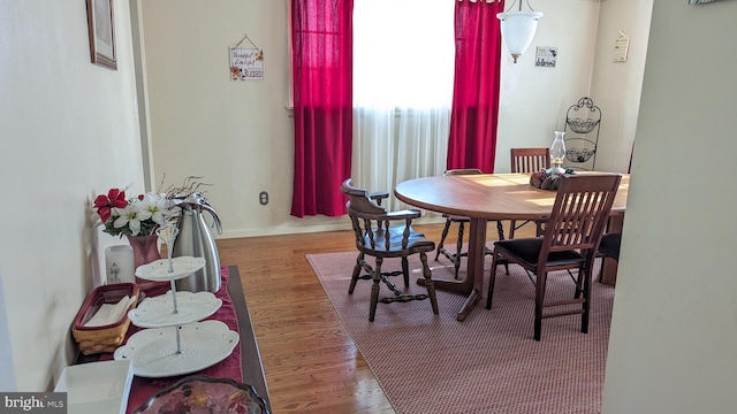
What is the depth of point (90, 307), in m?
1.145
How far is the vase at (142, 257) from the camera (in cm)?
150.5
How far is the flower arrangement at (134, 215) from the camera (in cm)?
143.6
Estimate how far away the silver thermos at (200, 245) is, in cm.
150.0
